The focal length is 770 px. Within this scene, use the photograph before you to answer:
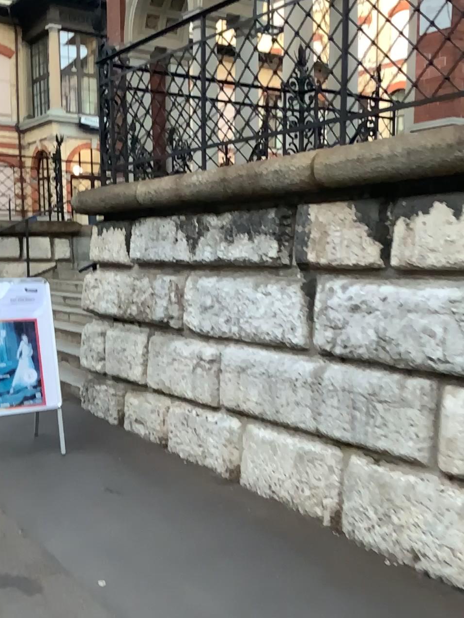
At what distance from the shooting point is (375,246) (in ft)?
12.1

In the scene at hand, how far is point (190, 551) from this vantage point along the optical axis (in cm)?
354

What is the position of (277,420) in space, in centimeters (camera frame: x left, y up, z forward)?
(-25, -62, 424)

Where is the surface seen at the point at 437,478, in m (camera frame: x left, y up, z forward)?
(-0.90, -0.74, 3.32)

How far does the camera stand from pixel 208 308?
4867 mm

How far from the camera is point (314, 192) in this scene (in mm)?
4073

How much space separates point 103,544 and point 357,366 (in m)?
1.49

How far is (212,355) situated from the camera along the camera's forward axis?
4818mm

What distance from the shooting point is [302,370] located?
13.4ft

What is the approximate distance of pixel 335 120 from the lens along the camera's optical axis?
399 cm

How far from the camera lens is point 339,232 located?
3.92 meters

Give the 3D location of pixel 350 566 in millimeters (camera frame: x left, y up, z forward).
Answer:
(-536, -1165, 3421)

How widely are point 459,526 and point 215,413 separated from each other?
1.92 m

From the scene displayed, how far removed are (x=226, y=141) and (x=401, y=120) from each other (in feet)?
4.75

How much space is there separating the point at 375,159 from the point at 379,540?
1767 millimetres

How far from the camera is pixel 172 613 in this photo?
9.71 ft
